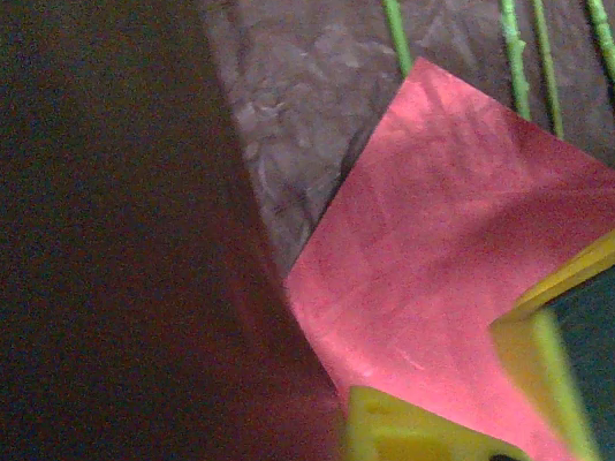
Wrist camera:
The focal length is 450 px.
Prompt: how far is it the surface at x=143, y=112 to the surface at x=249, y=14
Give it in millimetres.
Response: 61 mm

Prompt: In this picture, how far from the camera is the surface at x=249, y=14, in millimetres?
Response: 195 mm

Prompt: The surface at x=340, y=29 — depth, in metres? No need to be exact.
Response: 0.19 m

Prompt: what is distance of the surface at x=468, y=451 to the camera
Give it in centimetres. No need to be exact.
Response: 6 cm

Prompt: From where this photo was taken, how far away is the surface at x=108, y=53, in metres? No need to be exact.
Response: 0.19 m

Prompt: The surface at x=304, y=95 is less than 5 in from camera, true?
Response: no

